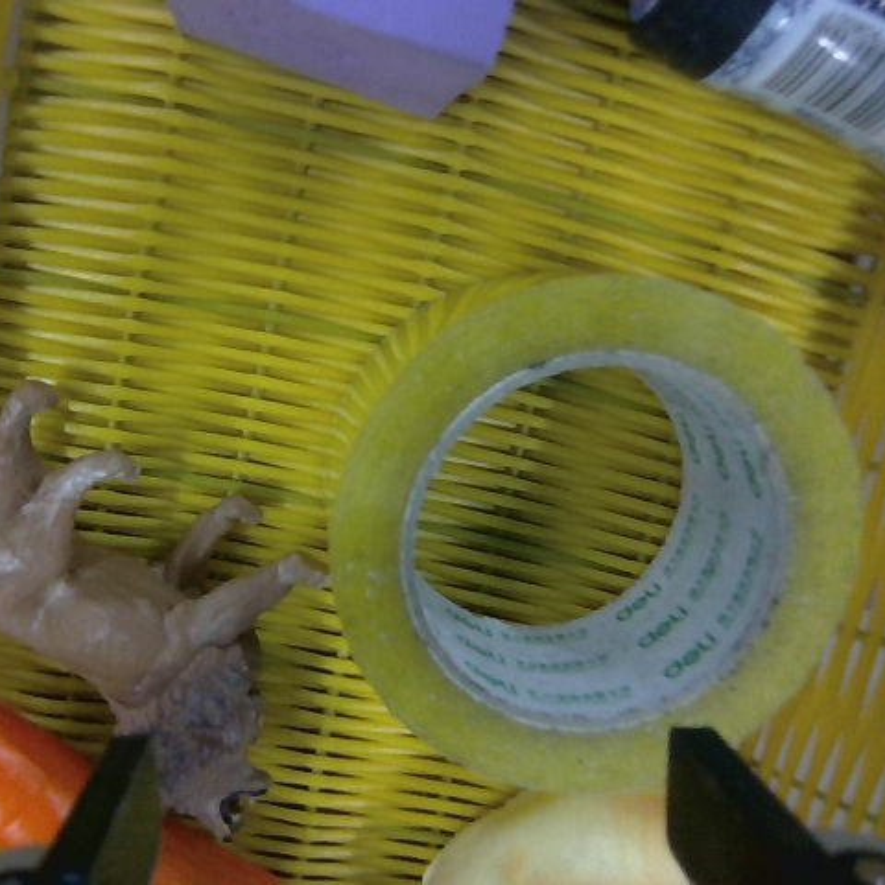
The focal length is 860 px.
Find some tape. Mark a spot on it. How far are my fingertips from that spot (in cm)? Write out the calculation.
Where the fingertips would meet: pixel (406, 753), depth ≈ 16.0 cm
Tape: pixel (570, 705), depth ≈ 19.0 cm
Forward = object depth − fingertip depth = 19.0 − 16.0 = 3.0 cm
Right of the fingertips ≈ 3.9 cm
Down from the fingertips ≈ 0.0 cm
Distance = √(forward² + right² + down²) = √(3.0² + 3.9² + 0.0²) = 4.9 cm
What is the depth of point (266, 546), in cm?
22.4
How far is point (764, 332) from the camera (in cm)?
16.6
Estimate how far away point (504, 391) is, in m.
0.167
